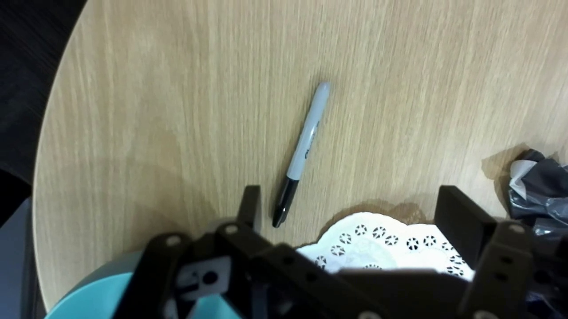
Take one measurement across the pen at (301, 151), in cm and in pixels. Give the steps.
True size ≈ 13.4 cm
Opposite edges: (275, 227), (325, 82)
Size in pixels = √((325 - 275)² + (227 - 82)²) = 153 px
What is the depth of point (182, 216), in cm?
28.9
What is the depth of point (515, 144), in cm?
30.4
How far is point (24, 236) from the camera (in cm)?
54.9
